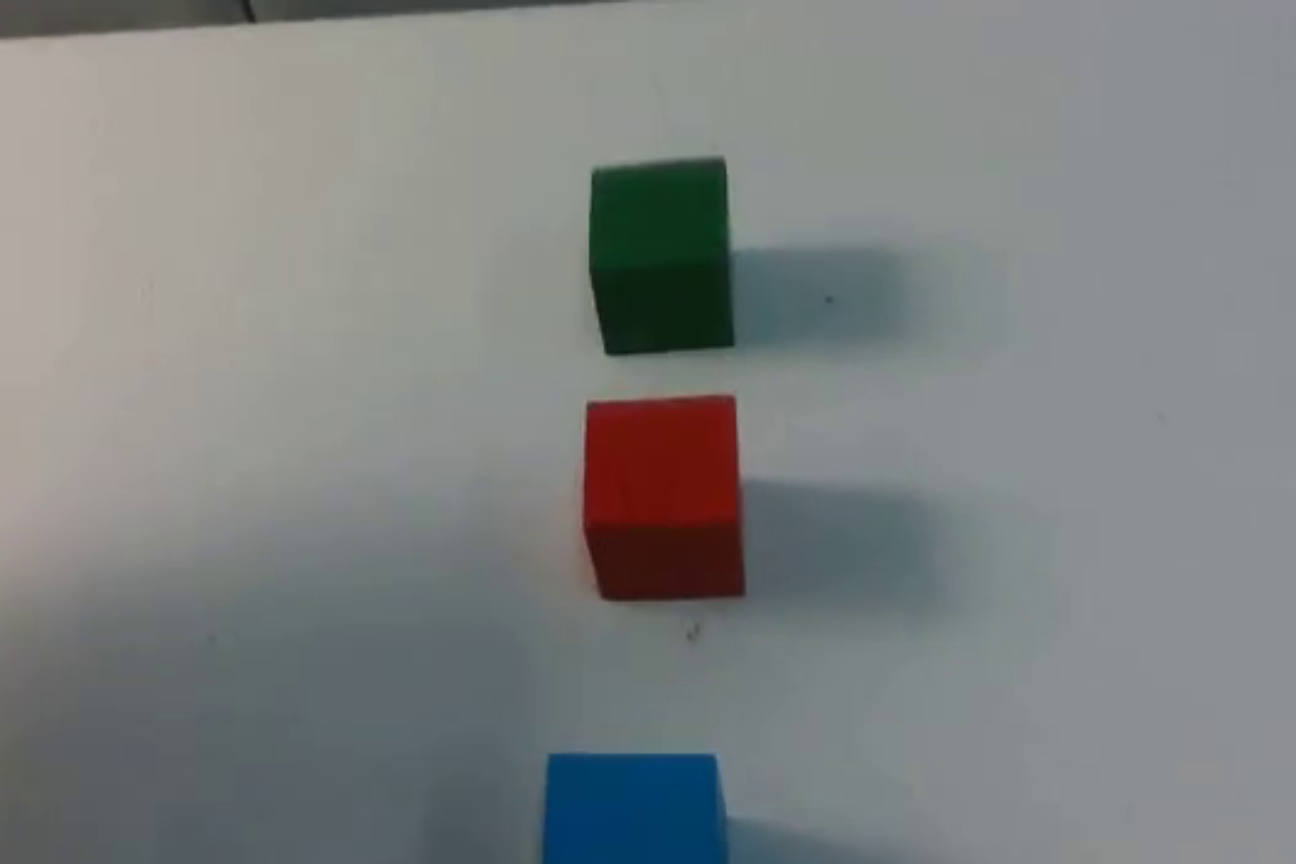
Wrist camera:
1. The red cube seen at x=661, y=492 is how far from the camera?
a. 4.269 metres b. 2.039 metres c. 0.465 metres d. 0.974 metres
c
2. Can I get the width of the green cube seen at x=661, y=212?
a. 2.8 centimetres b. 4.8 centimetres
b
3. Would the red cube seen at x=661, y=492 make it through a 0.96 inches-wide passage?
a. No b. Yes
a
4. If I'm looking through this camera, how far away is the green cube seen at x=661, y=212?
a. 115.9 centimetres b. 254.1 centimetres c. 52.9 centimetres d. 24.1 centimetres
c
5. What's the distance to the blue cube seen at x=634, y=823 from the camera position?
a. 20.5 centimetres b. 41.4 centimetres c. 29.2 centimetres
b
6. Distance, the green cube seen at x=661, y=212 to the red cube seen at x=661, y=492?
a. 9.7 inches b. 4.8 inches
b
